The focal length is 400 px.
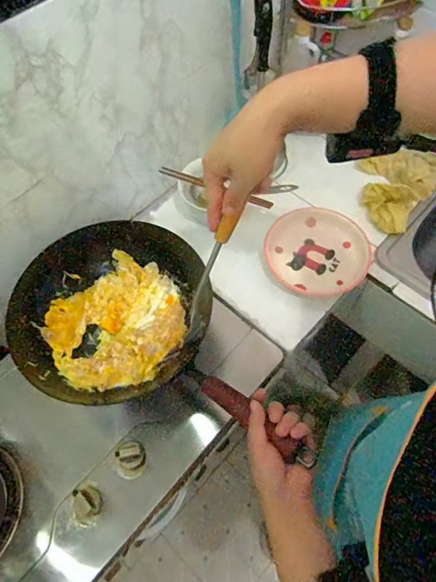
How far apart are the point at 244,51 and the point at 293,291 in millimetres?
484

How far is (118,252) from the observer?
75.7cm

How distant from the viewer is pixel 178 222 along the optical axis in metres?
0.92

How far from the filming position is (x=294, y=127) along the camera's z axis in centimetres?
37.8

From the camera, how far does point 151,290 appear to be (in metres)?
0.73

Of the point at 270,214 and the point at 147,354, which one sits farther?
the point at 270,214

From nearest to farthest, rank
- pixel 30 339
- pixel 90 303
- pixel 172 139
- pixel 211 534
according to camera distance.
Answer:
pixel 30 339
pixel 90 303
pixel 172 139
pixel 211 534

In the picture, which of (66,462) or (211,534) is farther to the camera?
(211,534)

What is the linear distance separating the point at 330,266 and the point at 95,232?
1.517ft

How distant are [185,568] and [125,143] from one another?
123.0 cm

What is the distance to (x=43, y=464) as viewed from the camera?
89.0cm

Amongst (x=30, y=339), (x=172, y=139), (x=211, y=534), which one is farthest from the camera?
(x=211, y=534)

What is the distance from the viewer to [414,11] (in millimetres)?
784

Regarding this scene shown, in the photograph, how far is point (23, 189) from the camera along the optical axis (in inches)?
25.90

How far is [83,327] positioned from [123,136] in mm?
356

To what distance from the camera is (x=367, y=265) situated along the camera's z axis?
0.82 m

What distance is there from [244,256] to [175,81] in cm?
36.4

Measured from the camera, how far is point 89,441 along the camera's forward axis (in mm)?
976

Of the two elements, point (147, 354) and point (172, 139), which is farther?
point (172, 139)

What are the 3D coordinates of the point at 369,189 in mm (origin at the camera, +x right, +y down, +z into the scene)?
(318, -214, 852)

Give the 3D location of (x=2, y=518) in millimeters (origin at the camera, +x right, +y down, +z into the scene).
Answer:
(-381, 404, 717)

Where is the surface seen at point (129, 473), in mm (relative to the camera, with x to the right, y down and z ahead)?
(-144, 299, 662)

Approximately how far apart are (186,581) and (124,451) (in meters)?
0.86
